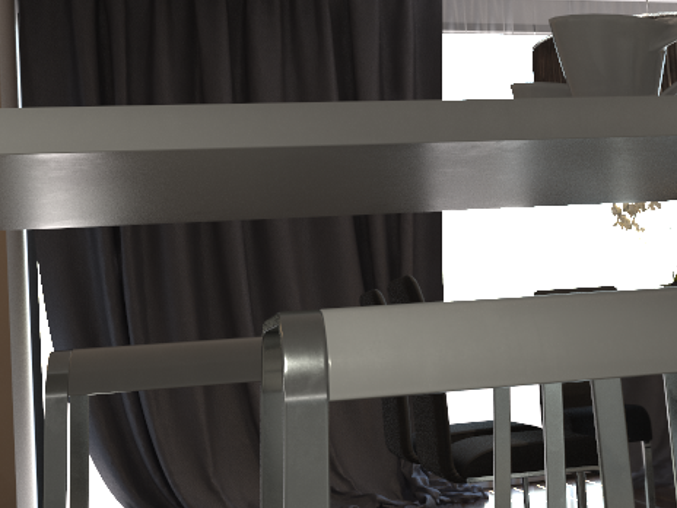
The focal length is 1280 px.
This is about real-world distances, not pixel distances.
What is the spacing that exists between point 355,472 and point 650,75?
5169 millimetres

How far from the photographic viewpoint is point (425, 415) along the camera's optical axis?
356 cm

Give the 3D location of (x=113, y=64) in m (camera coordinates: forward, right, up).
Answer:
(6.31, -1.04, 0.89)

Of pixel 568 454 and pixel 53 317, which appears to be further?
pixel 53 317

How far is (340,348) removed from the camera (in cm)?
89

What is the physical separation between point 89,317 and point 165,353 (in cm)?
452

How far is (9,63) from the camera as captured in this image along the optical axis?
17.8 ft

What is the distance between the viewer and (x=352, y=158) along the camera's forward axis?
1294 mm

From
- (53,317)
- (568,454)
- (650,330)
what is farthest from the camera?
(53,317)

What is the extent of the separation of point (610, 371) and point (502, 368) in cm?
8

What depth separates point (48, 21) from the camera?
6348 millimetres

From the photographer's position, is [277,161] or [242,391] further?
[242,391]

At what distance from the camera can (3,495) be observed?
15.0 feet

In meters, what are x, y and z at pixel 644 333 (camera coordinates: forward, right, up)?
(0.91, 0.22, -0.06)

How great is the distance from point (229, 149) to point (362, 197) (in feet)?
1.46

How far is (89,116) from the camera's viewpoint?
3.90 feet

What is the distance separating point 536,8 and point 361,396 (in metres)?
6.38

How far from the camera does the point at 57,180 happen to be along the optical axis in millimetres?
1348

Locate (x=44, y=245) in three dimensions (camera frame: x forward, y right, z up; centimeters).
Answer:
(626, -133, 4)

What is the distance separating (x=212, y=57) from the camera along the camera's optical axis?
635cm

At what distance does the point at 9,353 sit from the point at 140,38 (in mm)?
2280

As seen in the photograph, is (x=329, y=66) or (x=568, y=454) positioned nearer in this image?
(x=568, y=454)

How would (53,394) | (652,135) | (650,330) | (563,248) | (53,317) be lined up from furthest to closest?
(563,248) → (53,317) → (53,394) → (652,135) → (650,330)
